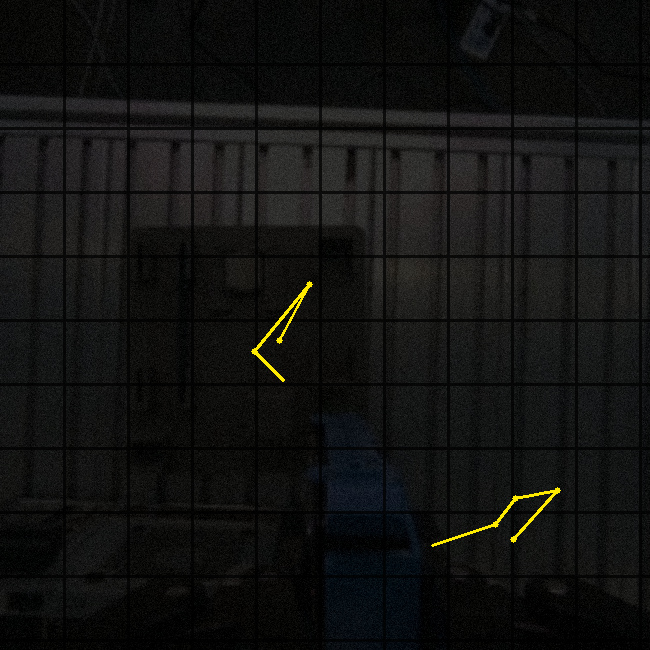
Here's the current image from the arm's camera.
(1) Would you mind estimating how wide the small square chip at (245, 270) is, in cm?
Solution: 3.3 cm
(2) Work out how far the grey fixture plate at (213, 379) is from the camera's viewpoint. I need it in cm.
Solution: 47.4 cm
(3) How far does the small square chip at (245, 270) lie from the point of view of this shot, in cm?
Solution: 46.9 cm
